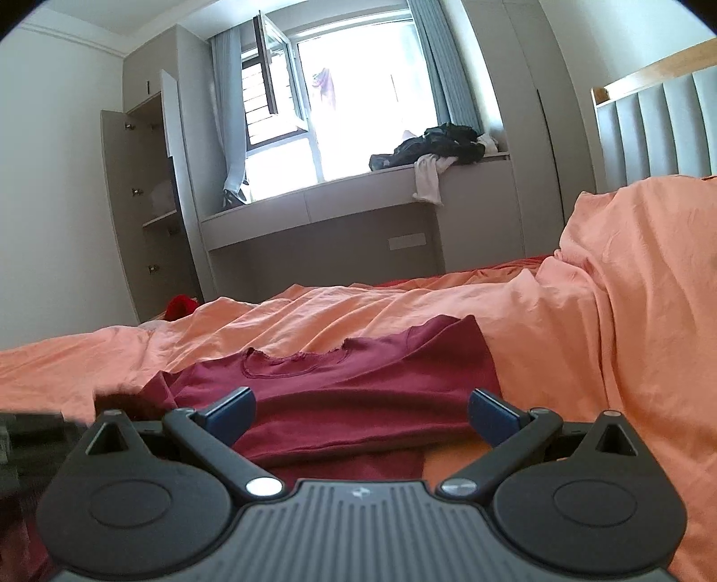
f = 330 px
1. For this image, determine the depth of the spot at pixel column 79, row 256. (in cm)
around 137.8 cm
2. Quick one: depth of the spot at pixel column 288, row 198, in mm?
around 1749 mm
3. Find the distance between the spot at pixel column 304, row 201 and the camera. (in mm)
around 1746 mm
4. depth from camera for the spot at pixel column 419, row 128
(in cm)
around 224.1 cm
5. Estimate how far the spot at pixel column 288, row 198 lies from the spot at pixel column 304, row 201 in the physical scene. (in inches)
around 3.9 in
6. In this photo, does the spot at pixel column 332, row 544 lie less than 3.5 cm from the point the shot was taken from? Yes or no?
no
